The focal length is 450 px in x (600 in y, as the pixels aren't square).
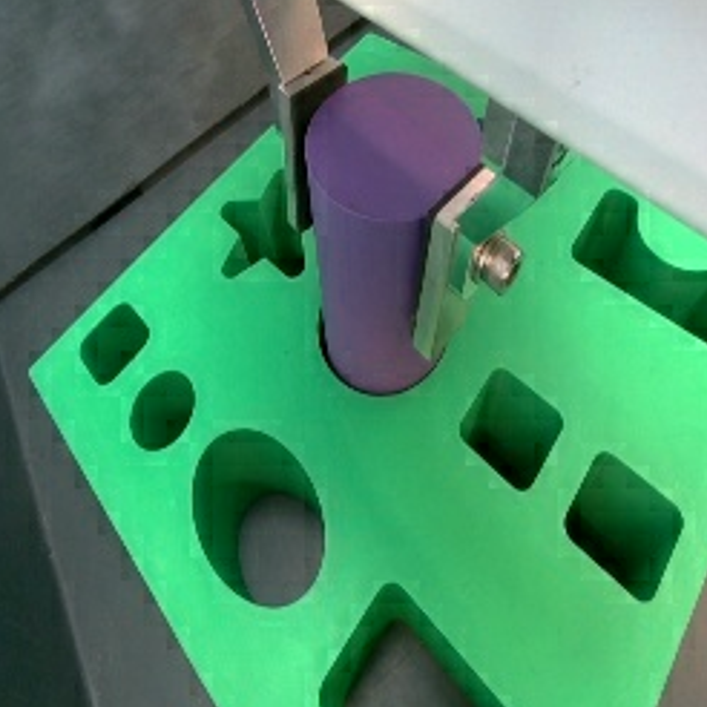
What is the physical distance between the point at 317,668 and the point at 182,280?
136 mm

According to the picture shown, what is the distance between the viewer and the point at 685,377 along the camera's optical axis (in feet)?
0.51

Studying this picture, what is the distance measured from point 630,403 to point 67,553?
24.0 centimetres

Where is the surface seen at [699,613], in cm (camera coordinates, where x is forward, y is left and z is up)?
(17.0, -12.9, -7.3)

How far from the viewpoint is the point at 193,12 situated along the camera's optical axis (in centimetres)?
31.1

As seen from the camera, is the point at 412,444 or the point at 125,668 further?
the point at 125,668

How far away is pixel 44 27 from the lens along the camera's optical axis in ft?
0.91

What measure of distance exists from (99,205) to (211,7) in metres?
0.13

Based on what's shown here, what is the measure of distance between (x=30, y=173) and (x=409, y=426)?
0.28 meters

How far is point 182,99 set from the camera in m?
0.31

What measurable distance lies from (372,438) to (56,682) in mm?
145

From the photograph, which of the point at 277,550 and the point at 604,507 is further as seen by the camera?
the point at 277,550

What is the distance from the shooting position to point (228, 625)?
13.8 cm

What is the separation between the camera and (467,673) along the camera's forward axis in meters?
0.14

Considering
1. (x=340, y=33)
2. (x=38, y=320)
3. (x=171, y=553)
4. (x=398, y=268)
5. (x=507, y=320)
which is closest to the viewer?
(x=398, y=268)

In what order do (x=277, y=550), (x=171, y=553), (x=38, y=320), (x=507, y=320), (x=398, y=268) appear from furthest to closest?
(x=38, y=320) → (x=277, y=550) → (x=507, y=320) → (x=171, y=553) → (x=398, y=268)

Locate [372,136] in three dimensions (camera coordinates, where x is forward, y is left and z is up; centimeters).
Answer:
(12.8, -0.5, 4.6)

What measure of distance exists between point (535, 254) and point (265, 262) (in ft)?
0.38

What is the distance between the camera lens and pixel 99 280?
11.02 inches

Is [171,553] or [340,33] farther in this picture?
[340,33]

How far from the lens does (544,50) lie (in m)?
0.07

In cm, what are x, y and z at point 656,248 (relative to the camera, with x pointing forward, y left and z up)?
(18.0, -12.0, 3.1)

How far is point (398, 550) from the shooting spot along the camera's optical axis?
0.14 metres
